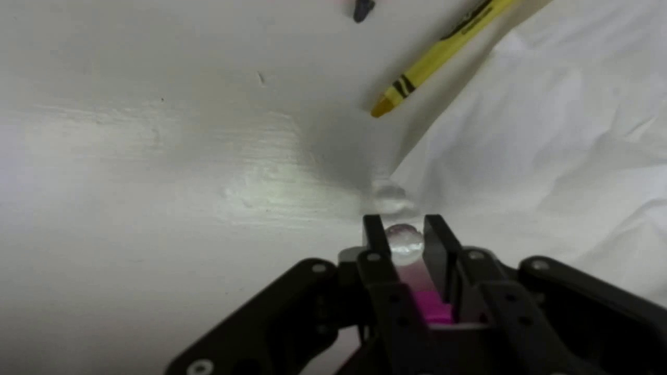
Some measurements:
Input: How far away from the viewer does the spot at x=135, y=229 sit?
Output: 20.3 cm.
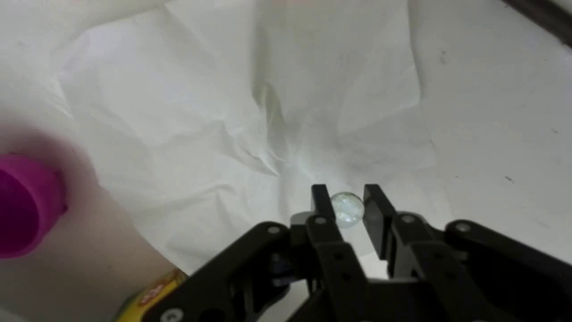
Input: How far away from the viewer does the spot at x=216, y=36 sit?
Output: 17.9 cm.
